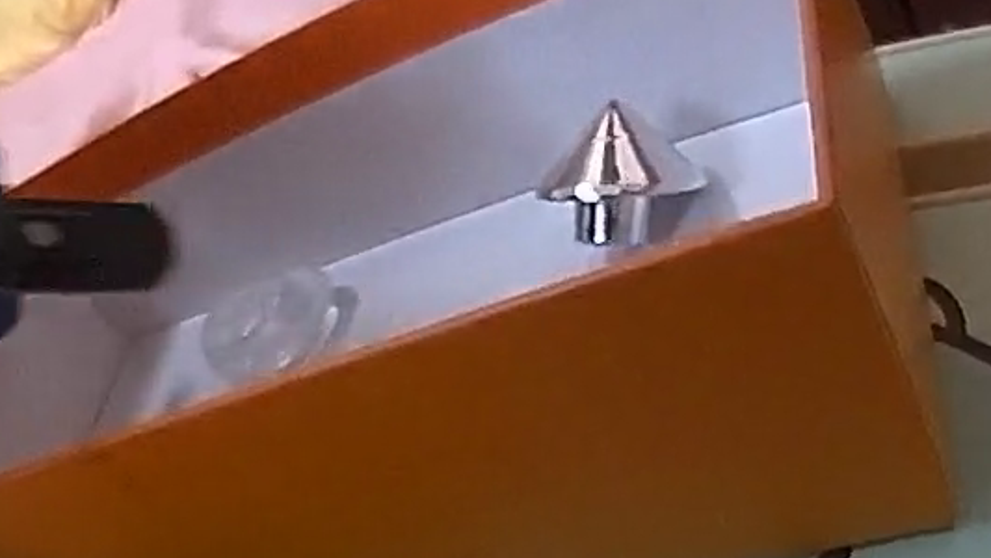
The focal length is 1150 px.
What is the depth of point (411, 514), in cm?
18.0
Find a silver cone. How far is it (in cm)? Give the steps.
Pixel: (625, 177)
Edges: (577, 235), (664, 136)
Size in pixels = sqrt((664 - 577)^2 + (235 - 136)^2) = 132 px
Physical size: about 2.9 cm
Depth = focal length * physical size / size in pixels = 1150 * 2.9 / 132 = 25.3 cm
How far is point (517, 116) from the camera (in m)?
0.263
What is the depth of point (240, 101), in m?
0.271
